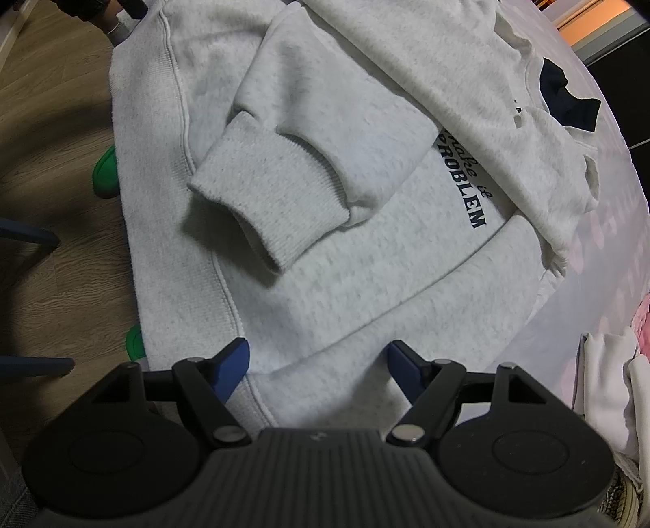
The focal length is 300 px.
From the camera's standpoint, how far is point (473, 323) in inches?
6.95

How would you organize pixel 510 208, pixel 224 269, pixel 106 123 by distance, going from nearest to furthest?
pixel 224 269 < pixel 510 208 < pixel 106 123

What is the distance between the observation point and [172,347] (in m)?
0.139

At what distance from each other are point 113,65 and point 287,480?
0.896 feet

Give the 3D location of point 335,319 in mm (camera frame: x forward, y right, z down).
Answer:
(163, 9, 26)

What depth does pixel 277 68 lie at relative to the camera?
146 millimetres

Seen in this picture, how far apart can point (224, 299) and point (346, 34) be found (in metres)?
0.210

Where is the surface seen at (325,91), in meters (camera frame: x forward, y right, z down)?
(0.141, 0.003, -0.098)

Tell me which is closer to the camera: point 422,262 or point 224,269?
point 224,269

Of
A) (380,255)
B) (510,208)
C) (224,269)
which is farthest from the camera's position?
(510,208)

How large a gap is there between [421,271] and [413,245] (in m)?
0.018

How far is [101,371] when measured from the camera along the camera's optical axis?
19.52 inches

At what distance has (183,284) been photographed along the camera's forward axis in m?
0.147

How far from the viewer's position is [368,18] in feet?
0.593

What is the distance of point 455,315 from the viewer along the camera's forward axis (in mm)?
172

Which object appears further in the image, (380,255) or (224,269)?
(380,255)

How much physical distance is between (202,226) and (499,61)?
0.345 m

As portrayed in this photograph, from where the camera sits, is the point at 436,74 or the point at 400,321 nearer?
the point at 400,321

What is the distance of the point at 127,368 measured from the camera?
7.6 centimetres

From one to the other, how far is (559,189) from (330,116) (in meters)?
0.267

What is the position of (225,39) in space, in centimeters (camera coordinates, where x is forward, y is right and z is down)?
(16.5, -7.0, -17.3)

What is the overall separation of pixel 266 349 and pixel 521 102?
39.6 cm

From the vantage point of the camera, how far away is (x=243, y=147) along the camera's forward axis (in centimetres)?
13.1
